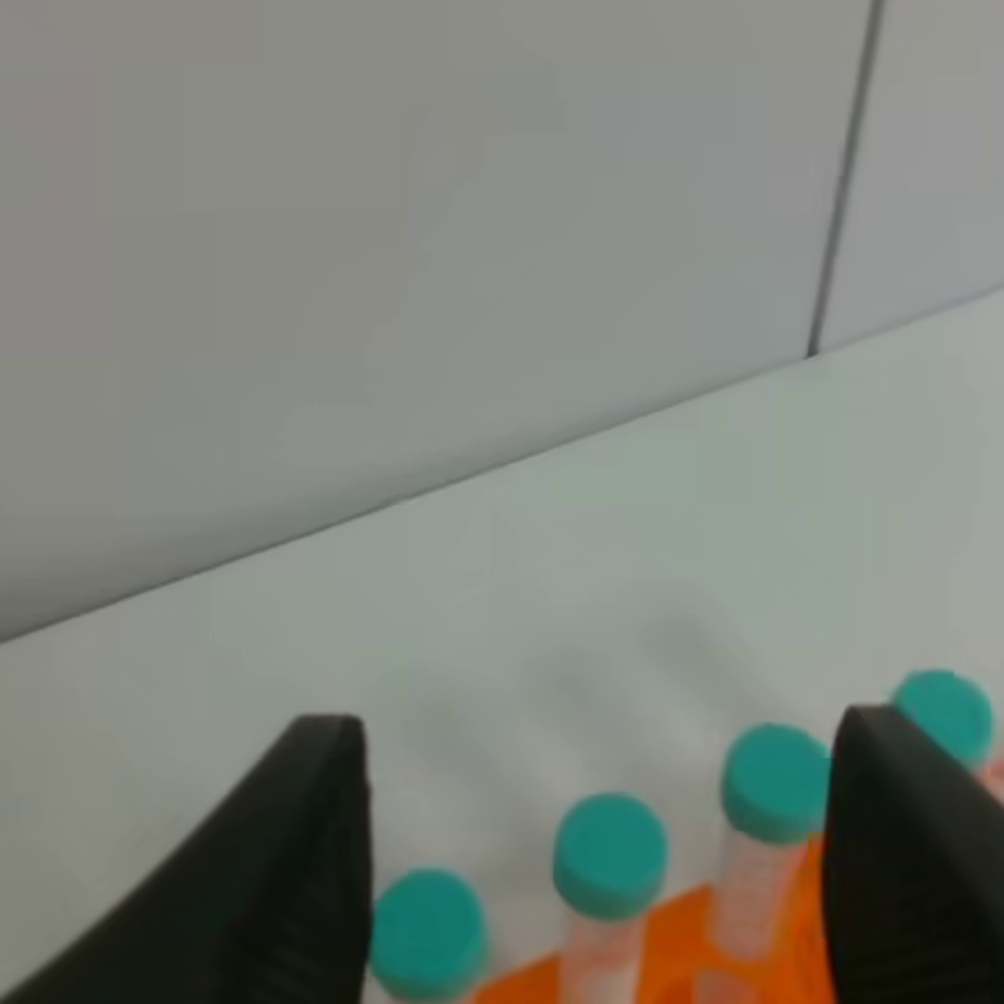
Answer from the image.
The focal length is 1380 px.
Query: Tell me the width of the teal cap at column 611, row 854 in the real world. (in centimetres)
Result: Around 2.0cm.
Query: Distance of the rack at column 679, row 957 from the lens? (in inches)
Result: Around 11.8in.
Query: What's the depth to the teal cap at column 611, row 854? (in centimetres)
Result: Around 24.2cm.
